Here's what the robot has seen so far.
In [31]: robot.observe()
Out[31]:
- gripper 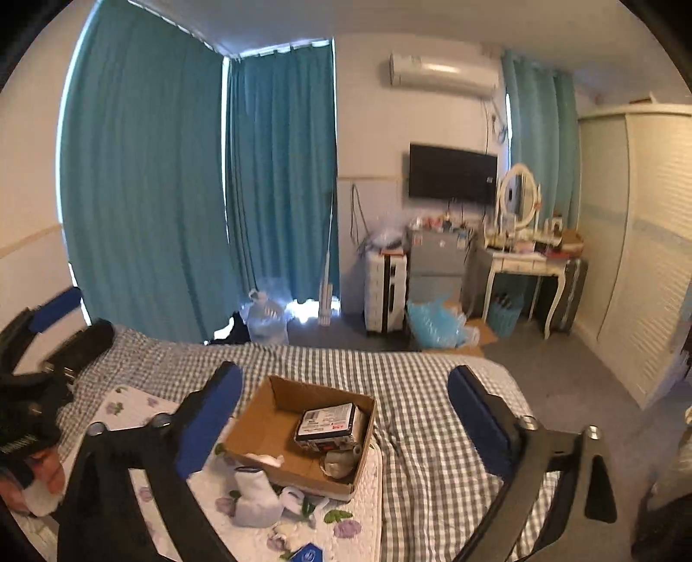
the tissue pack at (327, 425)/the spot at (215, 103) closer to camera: the tissue pack at (327, 425)
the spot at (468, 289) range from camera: 196 cm
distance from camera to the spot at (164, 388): 56 cm
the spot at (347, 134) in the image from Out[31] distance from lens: 180 cm
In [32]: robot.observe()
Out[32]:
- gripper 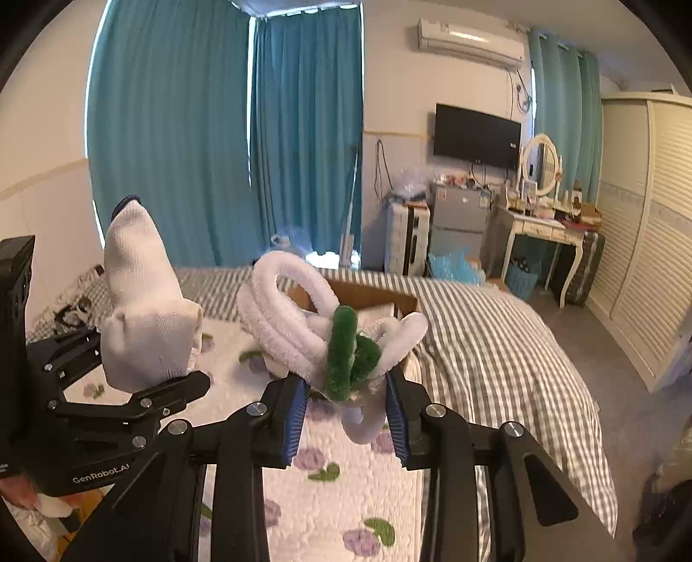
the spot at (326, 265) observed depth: 231 cm
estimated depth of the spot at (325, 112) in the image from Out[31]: 178 cm
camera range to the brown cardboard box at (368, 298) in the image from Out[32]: 49 cm
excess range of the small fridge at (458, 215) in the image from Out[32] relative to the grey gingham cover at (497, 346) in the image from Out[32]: 119 cm
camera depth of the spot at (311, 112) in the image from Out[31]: 177 cm
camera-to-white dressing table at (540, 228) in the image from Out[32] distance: 150 cm
